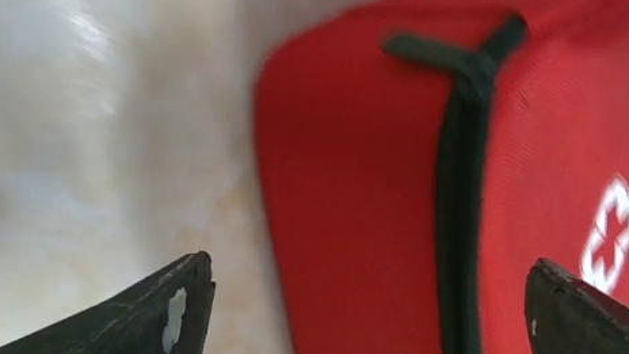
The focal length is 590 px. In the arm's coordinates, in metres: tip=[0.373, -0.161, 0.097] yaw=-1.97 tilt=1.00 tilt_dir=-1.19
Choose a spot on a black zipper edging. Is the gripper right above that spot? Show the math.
Black zipper edging: at (475, 65)
Going straight down, the gripper lands at: (185, 216)
Offset right in the picture ≈ 0.035 m
Offset up in the picture ≈ 0.051 m
Picture right, in the arm's axes = (cos(yaw), sin(yaw)) = (cos(-1.97), sin(-1.97)) = (-0.389, -0.921)
Picture up, in the arm's axes = (-sin(yaw), cos(yaw)) = (0.921, -0.389)
Move = offset right × picture right + offset up × picture up = 0.035 × (-0.389, -0.921) + 0.051 × (0.921, -0.389) = (0.033, -0.052) m
Target = tip + move = (0.373, -0.161) + (0.033, -0.052) = (0.406, -0.213) m
Length of the move = √(0.033² + (-0.052)²) = 0.062 m
Lined up (within 0.02 m)? 0.062 ≥ 0.02, so no
